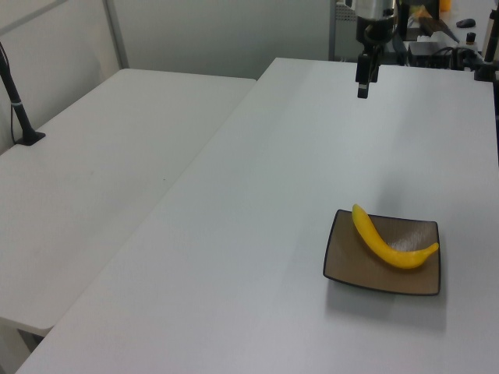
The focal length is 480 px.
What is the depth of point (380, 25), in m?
0.974
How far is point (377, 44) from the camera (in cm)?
99.7
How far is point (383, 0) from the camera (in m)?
0.938
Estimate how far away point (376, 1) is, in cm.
94.1
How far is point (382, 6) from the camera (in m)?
0.945
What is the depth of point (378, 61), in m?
1.085
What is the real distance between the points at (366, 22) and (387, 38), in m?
0.057
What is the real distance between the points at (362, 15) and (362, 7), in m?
0.017
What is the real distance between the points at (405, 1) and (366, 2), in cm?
11.2
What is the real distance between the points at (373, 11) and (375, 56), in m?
0.103
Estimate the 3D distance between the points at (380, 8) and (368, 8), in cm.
2.5
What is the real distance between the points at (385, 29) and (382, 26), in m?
0.011
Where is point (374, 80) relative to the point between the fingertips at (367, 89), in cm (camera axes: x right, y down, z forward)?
2.3, -2.6, 2.7
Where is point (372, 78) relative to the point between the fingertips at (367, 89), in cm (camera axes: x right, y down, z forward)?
1.8, -3.1, 2.7
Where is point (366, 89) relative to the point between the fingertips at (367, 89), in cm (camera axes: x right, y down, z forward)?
-1.6, 1.2, -5.0
